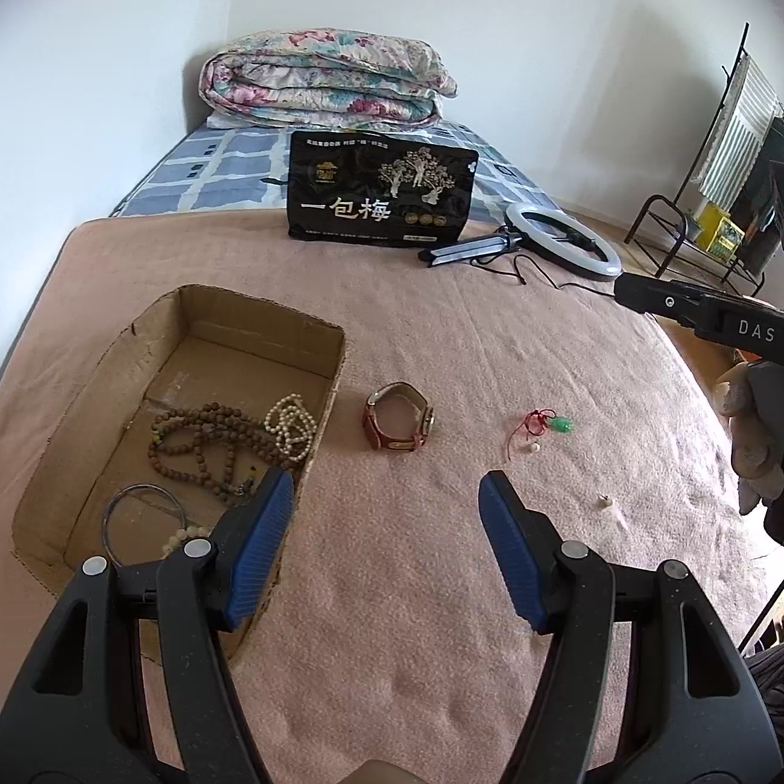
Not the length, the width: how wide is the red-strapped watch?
5.7 cm.
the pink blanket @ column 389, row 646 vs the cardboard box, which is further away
The cardboard box.
